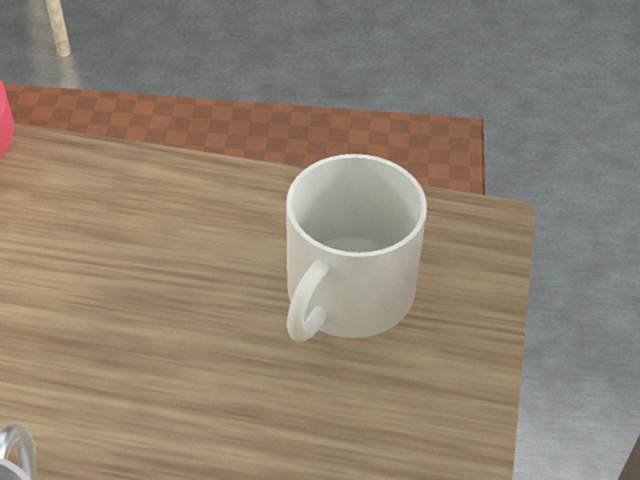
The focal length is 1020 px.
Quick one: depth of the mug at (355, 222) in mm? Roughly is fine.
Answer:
692 millimeters or so.
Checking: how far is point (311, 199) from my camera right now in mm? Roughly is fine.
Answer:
Around 659 millimeters.
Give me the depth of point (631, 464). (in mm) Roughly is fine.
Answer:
Depth: 1162 millimeters.
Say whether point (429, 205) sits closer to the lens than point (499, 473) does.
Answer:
No.
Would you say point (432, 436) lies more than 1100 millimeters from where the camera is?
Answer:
No.
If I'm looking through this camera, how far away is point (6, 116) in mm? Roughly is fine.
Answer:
Its depth is about 750 millimeters.
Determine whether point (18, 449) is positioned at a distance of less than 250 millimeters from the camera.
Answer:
No.
